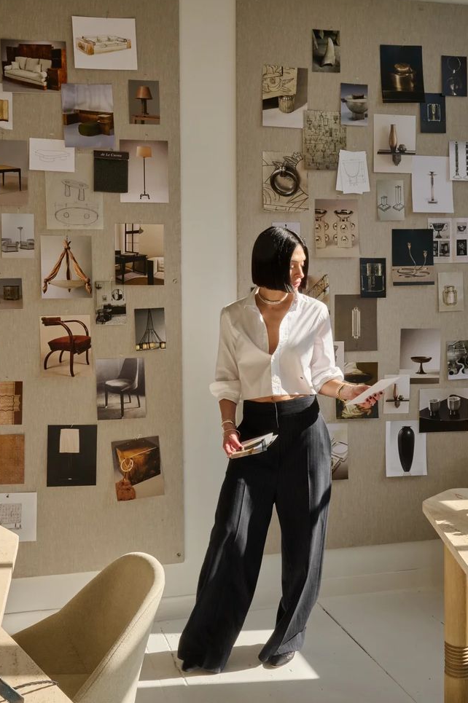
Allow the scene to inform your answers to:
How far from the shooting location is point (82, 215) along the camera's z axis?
319 cm

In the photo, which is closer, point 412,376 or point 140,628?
point 140,628

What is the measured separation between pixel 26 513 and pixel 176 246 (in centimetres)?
128

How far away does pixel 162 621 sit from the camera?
134 inches

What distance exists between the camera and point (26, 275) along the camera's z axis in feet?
10.4

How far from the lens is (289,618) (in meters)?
2.96

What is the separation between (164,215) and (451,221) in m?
1.36

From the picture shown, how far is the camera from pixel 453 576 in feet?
8.17

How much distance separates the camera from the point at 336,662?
118 inches

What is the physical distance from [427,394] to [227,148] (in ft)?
4.80

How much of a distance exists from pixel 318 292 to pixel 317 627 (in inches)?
57.1

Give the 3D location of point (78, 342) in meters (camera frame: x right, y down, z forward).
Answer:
(-0.65, -0.04, 3.23)

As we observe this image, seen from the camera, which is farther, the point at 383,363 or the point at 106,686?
the point at 383,363

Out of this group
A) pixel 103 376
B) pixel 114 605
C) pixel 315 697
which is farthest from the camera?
pixel 103 376

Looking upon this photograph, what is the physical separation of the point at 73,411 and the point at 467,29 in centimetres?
248

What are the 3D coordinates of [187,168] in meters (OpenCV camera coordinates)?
(-0.20, -0.78, 3.30)

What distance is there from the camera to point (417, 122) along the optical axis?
140 inches

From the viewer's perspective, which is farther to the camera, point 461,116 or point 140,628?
point 461,116

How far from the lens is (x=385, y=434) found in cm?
363

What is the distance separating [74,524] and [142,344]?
814 mm

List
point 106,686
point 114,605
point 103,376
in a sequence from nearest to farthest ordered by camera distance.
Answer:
point 106,686
point 114,605
point 103,376

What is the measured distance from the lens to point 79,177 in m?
3.18

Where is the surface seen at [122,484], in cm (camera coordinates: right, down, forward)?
(-48, 57, 332)
